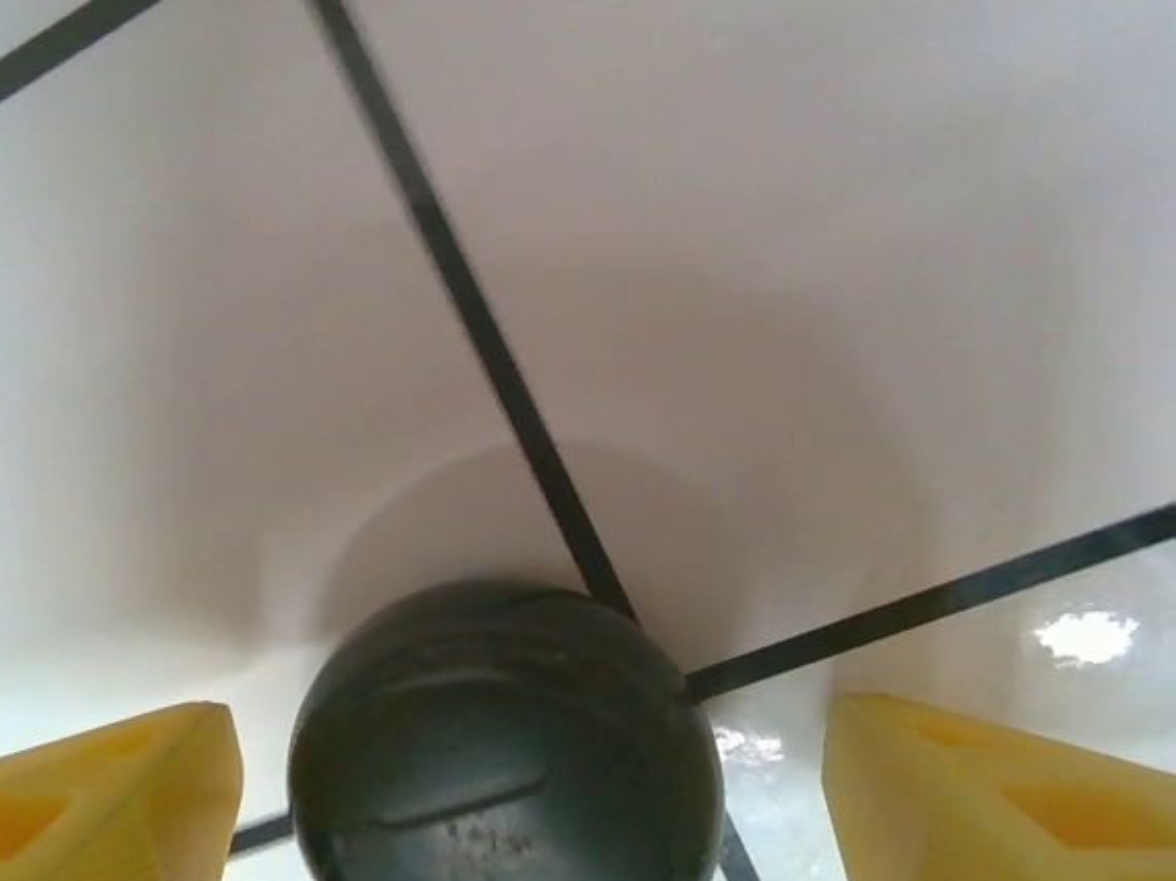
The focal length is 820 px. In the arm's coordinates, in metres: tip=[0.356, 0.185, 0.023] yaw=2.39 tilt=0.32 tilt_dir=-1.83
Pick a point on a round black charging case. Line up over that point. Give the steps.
Round black charging case: at (505, 753)
Going straight down, the gripper lands at: (529, 741)
Gap right in the image ≈ -0.001 m
Gap up in the image ≈ 0.003 m
Image right, in the arm's axes = (cos(yaw), sin(yaw)) = (cos(2.39), sin(2.39)) = (-0.731, 0.683)
Image up, in the arm's axes = (-sin(yaw), cos(yaw)) = (-0.683, -0.731)
Move = gap right * image right + gap up * image up = -0.001 * (-0.731, 0.683) + 0.003 * (-0.683, -0.731) = (-0.001, -0.003) m
Goal = tip + move = (0.356, 0.185) + (-0.001, -0.003) = (0.355, 0.182) m
Length of the move = sqrt((-0.001)^2 + (-0.003)^2) = 0.003 m
Lined up already (within 0.02 m)? 0.003 < 0.02, so yes
